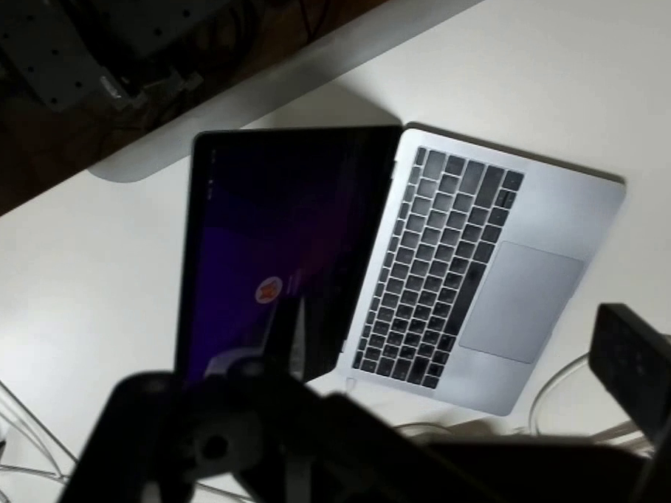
Prompt: Is the spot at pixel <551, 186> in front of the spot at pixel <514, 353>, as seen from the camera? (Y/N)
Response: Y.

Prompt: Estimate how far from the lens the spot at pixel <492, 98> is. Use cm.
Response: 48.7

Prompt: Which is more close to camera, the spot at pixel <599, 213> or the spot at pixel <582, 393>?
Response: spot at pixel <599, 213>

Prompt: Calculate the distance from the silver laptop located at <519, 300> to the spot at pixel <515, 333>. Use cm.
Response: 4.3

Prompt: I'd like to know the distance between the spot at pixel <492, 98> and the spot at pixel <551, 186>. Use cm.
Response: 10.2

Prompt: How long would a straight line from the spot at pixel <38, 385> to the spot at pixel <599, 213> be, in cm?
Response: 73.0

